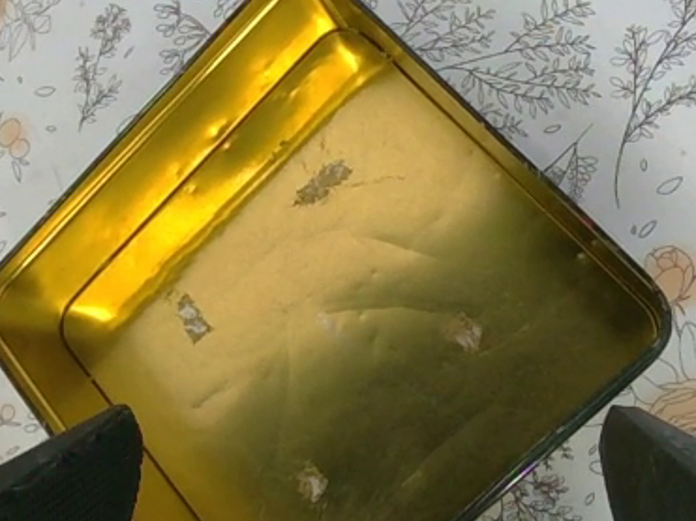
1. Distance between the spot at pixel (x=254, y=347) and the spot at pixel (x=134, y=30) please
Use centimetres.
My estimate is 14.6 centimeters.
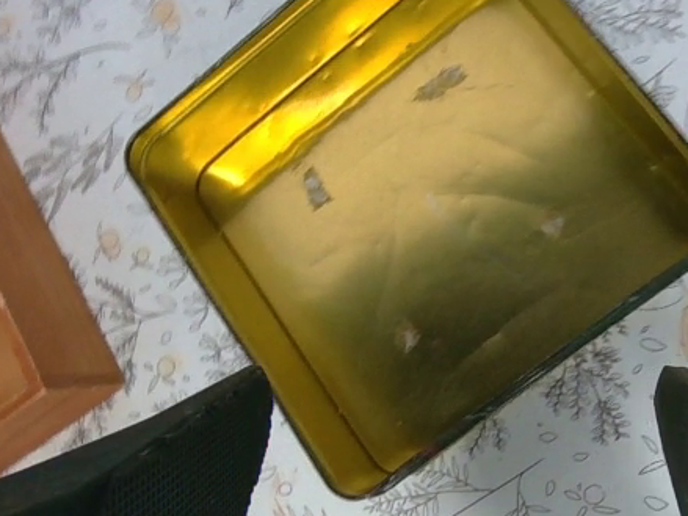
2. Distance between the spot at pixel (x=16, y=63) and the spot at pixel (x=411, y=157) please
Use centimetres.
My estimate is 22.1 centimeters.
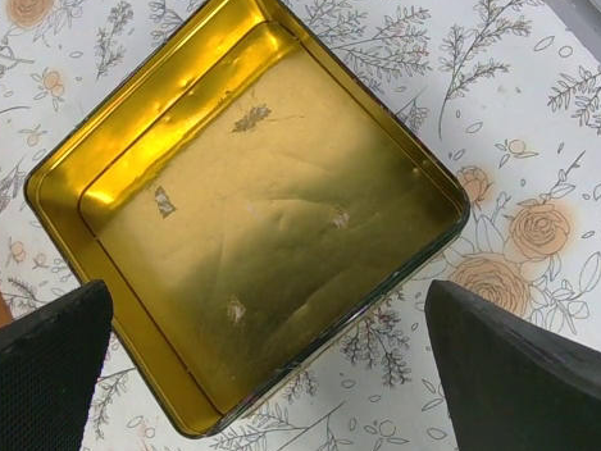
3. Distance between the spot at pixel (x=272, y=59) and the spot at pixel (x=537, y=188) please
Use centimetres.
My estimate is 16.1 centimeters.
